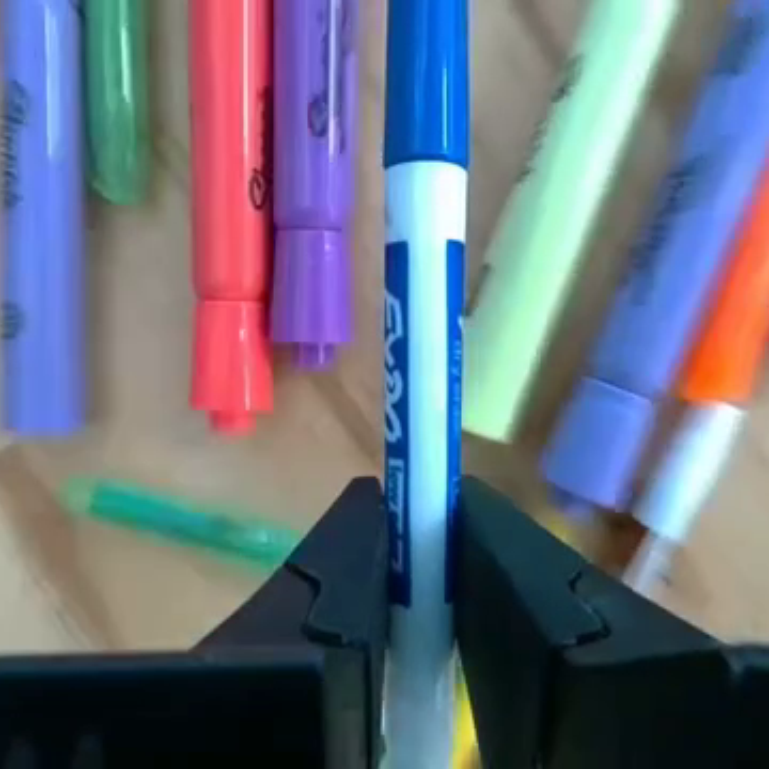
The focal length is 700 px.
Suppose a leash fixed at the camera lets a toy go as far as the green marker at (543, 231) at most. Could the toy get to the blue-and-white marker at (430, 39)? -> Yes
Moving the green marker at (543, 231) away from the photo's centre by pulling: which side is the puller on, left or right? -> Right
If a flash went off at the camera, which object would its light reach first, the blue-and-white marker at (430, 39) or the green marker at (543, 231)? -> The blue-and-white marker
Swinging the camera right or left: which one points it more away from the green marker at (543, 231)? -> Left
